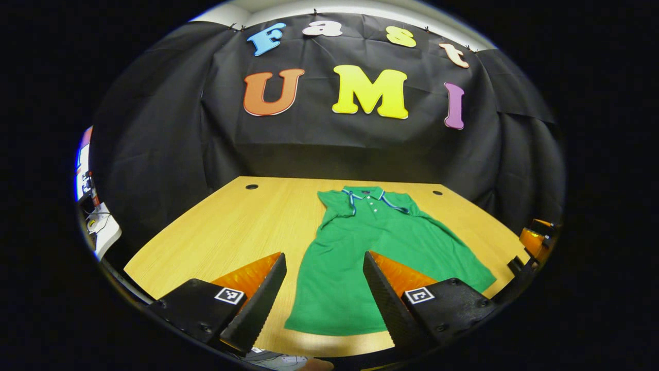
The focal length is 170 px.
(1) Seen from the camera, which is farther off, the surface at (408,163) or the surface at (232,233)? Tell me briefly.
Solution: The surface at (408,163) is the farther one.
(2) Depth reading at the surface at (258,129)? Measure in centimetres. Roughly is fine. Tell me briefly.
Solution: The depth is 67 centimeters.
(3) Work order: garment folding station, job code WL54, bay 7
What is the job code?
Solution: The job code is WL54.
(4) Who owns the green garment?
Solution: Can't tell from the photo.
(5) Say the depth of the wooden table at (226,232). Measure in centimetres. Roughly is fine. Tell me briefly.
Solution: The camera is 33 centimeters from the wooden table at (226,232).
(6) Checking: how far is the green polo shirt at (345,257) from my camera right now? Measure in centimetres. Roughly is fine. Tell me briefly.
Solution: Somewhere near 29 centimeters.
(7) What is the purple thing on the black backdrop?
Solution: A letter I.
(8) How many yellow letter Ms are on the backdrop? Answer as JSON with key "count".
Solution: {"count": 1}
